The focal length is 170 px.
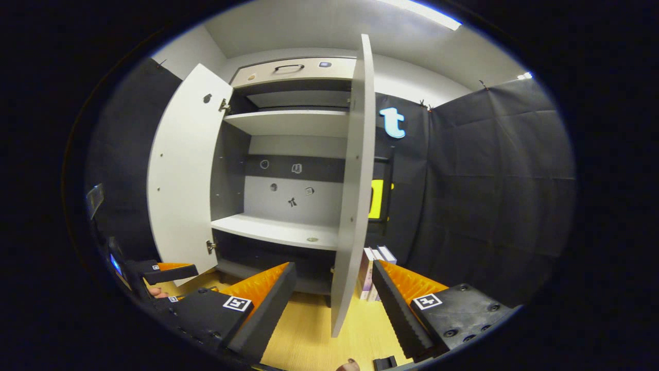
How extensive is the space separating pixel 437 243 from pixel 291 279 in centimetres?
107.6

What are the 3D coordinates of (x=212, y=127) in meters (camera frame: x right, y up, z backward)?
(-0.399, 0.239, -0.412)

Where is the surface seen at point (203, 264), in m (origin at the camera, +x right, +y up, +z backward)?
(-0.464, -0.307, -0.402)

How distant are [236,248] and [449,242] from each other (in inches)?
47.09

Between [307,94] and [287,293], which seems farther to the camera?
[307,94]

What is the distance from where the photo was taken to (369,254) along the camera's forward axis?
600 mm

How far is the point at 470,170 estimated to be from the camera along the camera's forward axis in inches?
26.99

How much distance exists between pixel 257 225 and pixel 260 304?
53.5 centimetres

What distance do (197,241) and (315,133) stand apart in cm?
65.5

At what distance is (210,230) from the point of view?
46.7cm

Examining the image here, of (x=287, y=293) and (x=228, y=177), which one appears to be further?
(x=228, y=177)

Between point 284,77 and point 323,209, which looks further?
point 323,209

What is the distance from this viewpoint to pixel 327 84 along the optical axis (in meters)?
0.474

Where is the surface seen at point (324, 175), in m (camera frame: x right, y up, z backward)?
(-0.028, 0.069, -0.693)

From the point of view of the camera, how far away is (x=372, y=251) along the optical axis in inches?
25.01

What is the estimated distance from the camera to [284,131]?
25.26 inches

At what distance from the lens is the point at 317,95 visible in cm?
56.2

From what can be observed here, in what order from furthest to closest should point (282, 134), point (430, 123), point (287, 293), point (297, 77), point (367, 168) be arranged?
1. point (430, 123)
2. point (282, 134)
3. point (297, 77)
4. point (367, 168)
5. point (287, 293)

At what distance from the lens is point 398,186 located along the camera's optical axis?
1014 millimetres

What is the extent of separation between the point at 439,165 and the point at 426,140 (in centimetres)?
24.8

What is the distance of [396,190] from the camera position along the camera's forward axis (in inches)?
39.94

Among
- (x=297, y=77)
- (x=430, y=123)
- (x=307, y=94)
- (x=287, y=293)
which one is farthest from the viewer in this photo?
(x=430, y=123)

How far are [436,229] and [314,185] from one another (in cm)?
84.2
